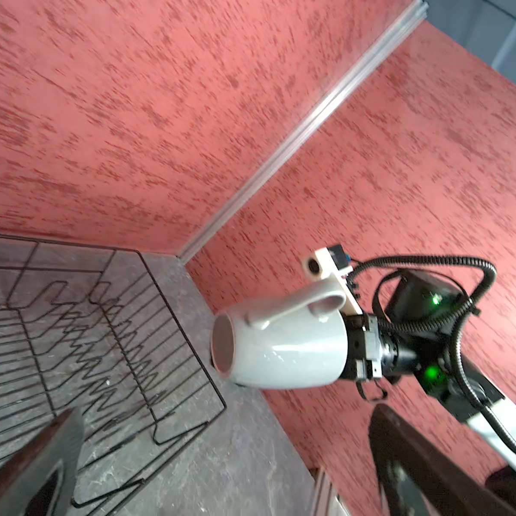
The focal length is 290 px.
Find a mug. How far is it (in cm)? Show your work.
Position in the image: (279, 339)
Edges: (275, 298), (286, 389)
Size in pixels = sqrt((286 - 275)^2 + (389 - 298)^2) = 92 px
Real size ≈ 7.2 cm
Distance = focal length * real size / size in pixels = 290 * 7.2 / 92 = 22.7 cm
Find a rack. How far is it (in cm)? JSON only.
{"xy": [55, 330], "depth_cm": 47.6}
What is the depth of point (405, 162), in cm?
76.2
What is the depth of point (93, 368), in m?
0.480
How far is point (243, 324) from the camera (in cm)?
23.3
